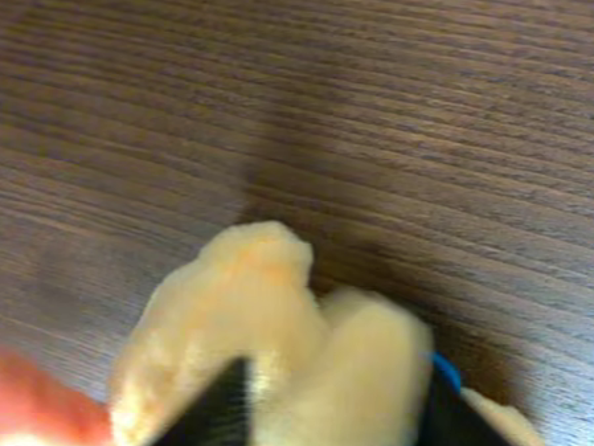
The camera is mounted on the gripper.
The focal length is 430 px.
Do you think the spot at pixel 40,99 or the spot at pixel 410,212 is closer to the camera?
The spot at pixel 410,212.

What distance separates the spot at pixel 205,336 from the camera?
Approx. 9.8 cm.

Report the depth value at the spot at pixel 66,78.
Approx. 15.1 cm.

What's the range from the camera to the spot at pixel 20,73?
Approx. 15.7 cm.

From the camera, how far is the spot at pixel 128,393?
Approx. 10.3 cm.

Is distance camera to the spot at pixel 439,236 smaller than 8.5 cm? Reply YES or NO.
NO.

Compute the norm of the vector from the spot at pixel 439,236 to the spot at pixel 66,78.
Approx. 13.2 cm.

